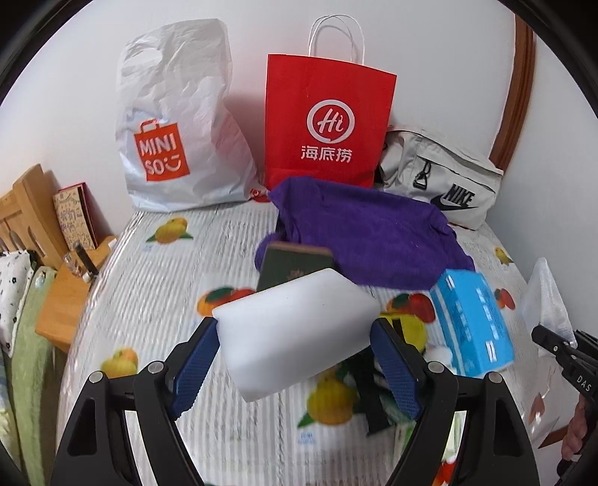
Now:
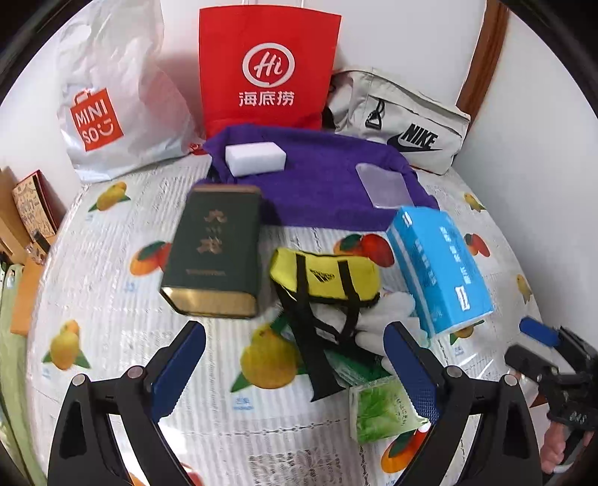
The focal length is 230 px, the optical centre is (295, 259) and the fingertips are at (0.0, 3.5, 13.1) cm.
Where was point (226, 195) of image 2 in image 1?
[303, 255]
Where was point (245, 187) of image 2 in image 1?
[318, 249]
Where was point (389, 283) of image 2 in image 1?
[431, 338]
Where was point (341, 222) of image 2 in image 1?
[392, 281]
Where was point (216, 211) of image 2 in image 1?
[298, 270]
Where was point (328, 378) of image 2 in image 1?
[380, 417]
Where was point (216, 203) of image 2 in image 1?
[294, 262]
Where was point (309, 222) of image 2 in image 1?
[366, 281]
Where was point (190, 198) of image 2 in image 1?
[266, 253]
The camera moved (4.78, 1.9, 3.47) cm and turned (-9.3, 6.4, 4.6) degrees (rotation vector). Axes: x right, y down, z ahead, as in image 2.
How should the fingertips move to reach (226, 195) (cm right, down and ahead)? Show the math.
Match in image 1: (303, 255)
Lens distortion: too large to triangulate
Depth ≈ 21.3 cm
Right of the camera ≈ -6.7 cm
Down from the camera ≈ -6.3 cm
From the fingertips = (right, down, depth) − fingertips = (-6.7, -6.3, 21.3) − (0.0, 3.5, 13.1) = (-6.7, -9.8, 8.2) cm
Between the fingers? no
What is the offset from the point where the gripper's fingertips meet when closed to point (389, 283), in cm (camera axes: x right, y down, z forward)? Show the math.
Match in image 1: (431, 338)
Lens distortion: too large to triangulate
Depth ≈ 25.9 cm
Right of the camera ≈ 11.3 cm
Down from the camera ≈ 2.8 cm
From the fingertips = (right, down, depth) − fingertips = (11.3, 2.8, 25.9) − (0.0, 3.5, 13.1) = (11.3, -0.7, 12.8) cm
Between the fingers? no
